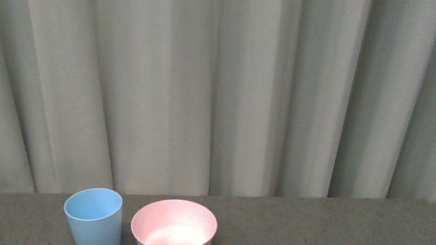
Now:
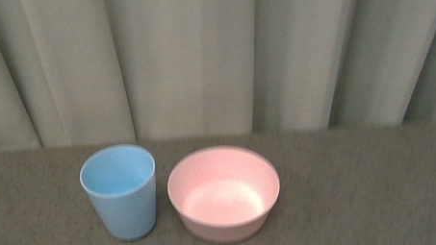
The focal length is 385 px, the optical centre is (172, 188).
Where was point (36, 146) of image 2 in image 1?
[31, 191]
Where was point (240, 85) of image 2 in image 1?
[198, 156]
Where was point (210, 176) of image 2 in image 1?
[168, 221]
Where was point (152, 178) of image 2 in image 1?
[119, 211]
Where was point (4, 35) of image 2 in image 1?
[22, 101]
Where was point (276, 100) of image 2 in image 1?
[228, 171]
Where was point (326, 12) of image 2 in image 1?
[262, 108]
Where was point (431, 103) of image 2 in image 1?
[350, 184]
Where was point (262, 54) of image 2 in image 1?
[217, 134]
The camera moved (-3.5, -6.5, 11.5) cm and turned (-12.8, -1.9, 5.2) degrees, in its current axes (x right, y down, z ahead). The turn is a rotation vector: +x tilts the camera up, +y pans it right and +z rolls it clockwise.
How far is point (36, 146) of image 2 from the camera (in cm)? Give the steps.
Match in image 1: (31, 191)
Lens distortion: small
Without the rotation = (31, 191) rotated by (12.8, 1.9, -5.2) degrees = (40, 117)
Shift in y = 117 - 146 = -29 px
Pixels from centre = 117 - 188 = -71 px
Depth = (focal length × move down - pixels from centre × move ahead) / shift = (385 × (-6.5) - (-71) × 11.5) / (-29) = (-2502.5 - (-816.5)) / (-29) = -1686 / (-29) = 58.1 cm
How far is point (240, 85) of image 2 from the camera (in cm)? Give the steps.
Match in image 1: (198, 156)
Lens distortion: small
Without the rotation = (198, 156) rotated by (12.8, 1.9, -5.2) degrees = (205, 63)
Shift in x = 205 - 240 = -35 px
Pixels from centre = 205 - 172 = 33 px
Depth = (focal length × move right - pixels from centre × move ahead) / shift = (385 × (-3.5) - 33 × 11.5) / (-35) = (-1347.5 - 379.5) / (-35) = -1727 / (-35) = 49.3 cm
